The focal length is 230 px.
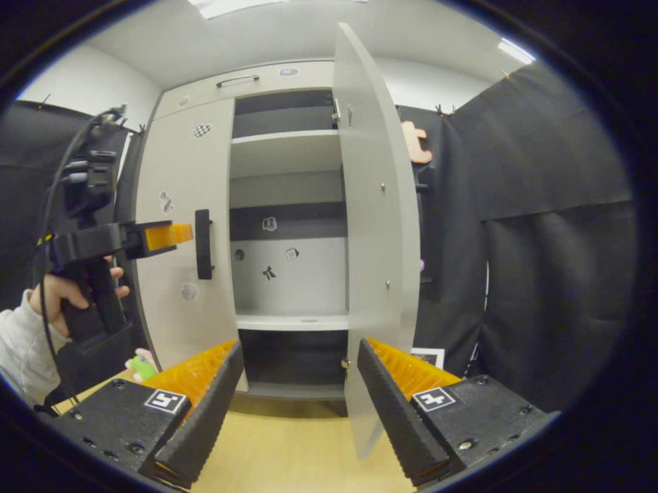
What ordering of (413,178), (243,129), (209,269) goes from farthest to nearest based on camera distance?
1. (243,129)
2. (209,269)
3. (413,178)

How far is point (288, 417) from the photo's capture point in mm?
499

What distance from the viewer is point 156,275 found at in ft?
1.32

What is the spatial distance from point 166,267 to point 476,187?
4.172ft

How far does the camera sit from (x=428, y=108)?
3.303 ft

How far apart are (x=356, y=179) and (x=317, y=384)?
1.933 ft

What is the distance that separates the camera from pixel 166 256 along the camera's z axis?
0.40m

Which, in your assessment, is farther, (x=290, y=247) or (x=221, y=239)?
(x=290, y=247)

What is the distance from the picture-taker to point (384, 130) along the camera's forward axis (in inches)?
6.99

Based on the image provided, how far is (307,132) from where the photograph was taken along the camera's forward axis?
17.11 inches

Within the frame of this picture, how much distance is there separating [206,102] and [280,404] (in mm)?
1026

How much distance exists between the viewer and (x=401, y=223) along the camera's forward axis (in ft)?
0.56

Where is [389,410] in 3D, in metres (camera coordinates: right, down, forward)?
(0.032, 0.086, 0.078)

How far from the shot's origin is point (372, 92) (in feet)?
0.59

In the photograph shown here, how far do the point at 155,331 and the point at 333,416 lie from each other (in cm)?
57.2

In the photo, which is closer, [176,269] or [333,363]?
[176,269]

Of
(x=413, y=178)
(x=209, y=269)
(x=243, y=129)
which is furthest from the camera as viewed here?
(x=243, y=129)

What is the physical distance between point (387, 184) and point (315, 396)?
1.934ft

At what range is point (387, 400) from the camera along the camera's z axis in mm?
84

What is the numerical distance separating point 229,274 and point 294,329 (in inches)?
7.55

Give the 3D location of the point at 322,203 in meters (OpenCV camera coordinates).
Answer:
(-0.016, -0.147, 0.673)

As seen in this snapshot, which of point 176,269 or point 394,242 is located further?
point 176,269

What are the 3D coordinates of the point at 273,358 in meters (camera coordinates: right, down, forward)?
(-0.170, 0.416, 0.651)
